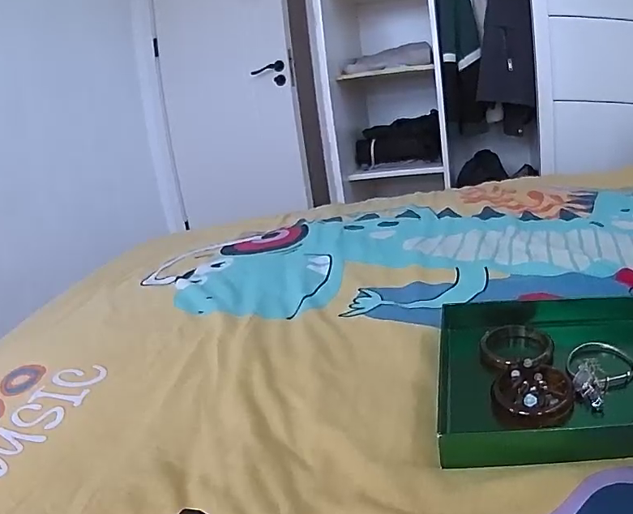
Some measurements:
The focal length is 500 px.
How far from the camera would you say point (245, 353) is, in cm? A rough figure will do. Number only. 58
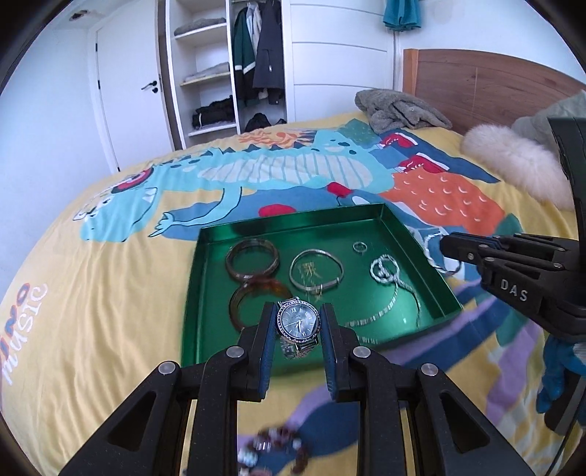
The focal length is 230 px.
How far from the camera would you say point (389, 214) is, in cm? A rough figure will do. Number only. 34
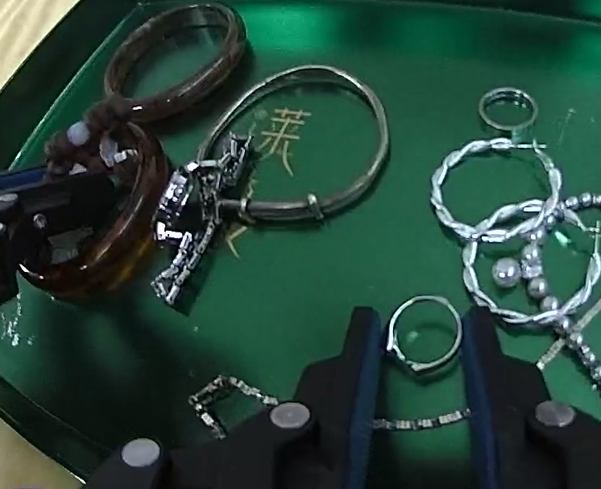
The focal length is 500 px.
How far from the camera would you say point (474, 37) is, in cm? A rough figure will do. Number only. 18
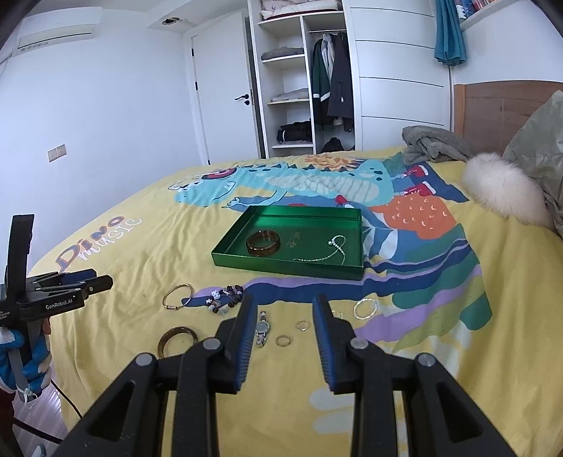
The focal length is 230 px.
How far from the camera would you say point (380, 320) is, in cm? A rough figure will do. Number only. 29
